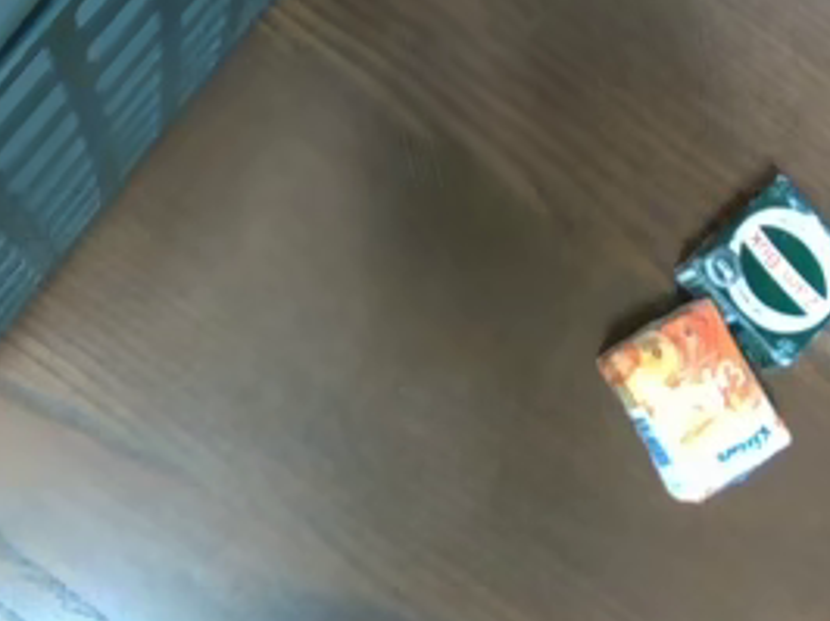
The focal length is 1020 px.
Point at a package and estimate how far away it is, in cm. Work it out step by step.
Pixel: (681, 376)
Edges: (650, 325), (738, 479)
Size in pixels = sqrt((738 - 650)^2 + (479 - 325)^2) = 177 px
Actual size ≈ 7.6 cm
Distance = focal length * actual size / size in pixels = 1020 * 7.6 / 177 = 43.8 cm
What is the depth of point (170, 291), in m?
0.43
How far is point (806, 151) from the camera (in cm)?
48.5
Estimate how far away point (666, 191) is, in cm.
47.2
